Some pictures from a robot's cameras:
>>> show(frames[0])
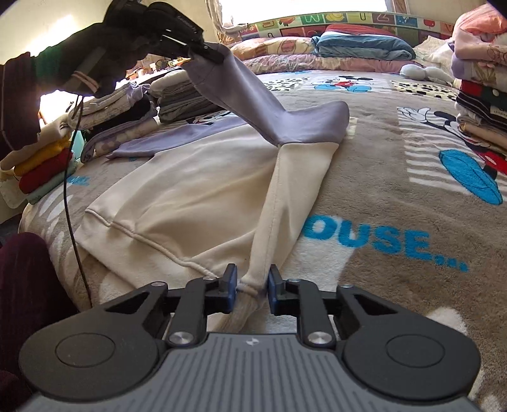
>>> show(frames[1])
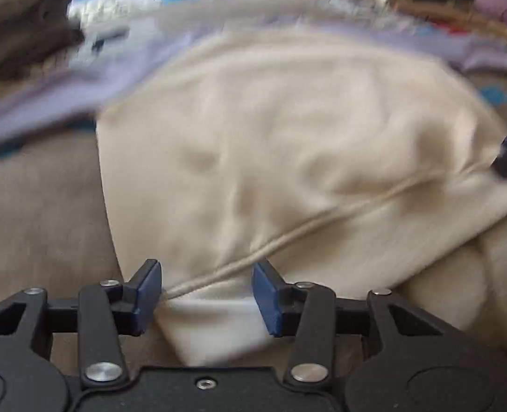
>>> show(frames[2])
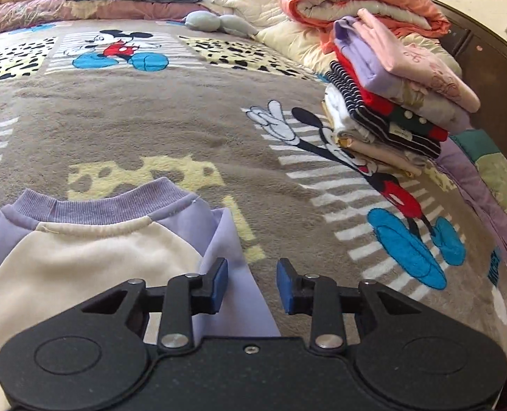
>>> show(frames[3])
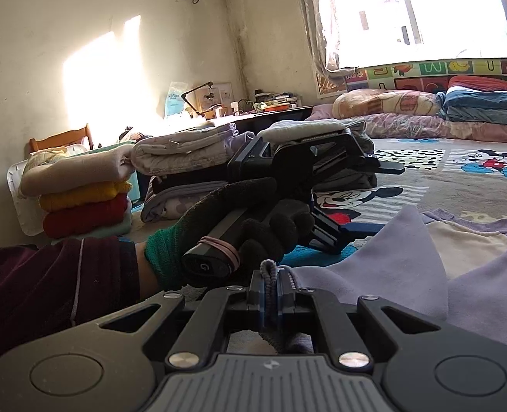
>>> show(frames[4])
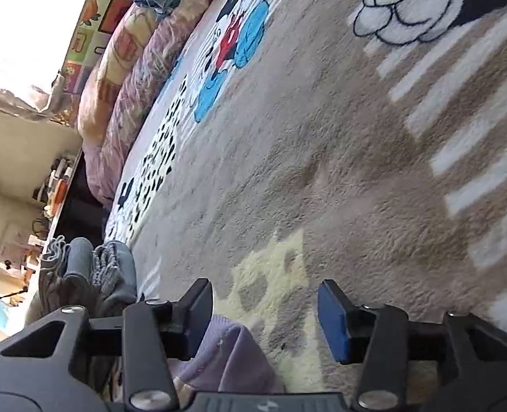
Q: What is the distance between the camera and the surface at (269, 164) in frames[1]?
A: Approximately 8.5 in.
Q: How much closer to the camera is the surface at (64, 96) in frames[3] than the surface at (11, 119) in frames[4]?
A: 12.7 in.
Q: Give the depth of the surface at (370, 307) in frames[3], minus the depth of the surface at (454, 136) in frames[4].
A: -2.0 in.
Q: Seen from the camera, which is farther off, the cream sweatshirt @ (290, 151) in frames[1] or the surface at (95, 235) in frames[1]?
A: The cream sweatshirt @ (290, 151) in frames[1].
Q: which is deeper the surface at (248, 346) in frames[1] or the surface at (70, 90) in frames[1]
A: The surface at (70, 90) in frames[1].
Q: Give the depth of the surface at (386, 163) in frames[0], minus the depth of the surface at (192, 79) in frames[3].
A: -69.2 in.
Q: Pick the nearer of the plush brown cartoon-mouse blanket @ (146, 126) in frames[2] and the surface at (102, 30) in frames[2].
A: The plush brown cartoon-mouse blanket @ (146, 126) in frames[2].
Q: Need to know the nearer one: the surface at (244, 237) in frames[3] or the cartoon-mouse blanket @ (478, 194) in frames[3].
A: The surface at (244, 237) in frames[3].
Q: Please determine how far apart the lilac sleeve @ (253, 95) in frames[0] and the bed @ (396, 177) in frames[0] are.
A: Approximately 8.3 in.
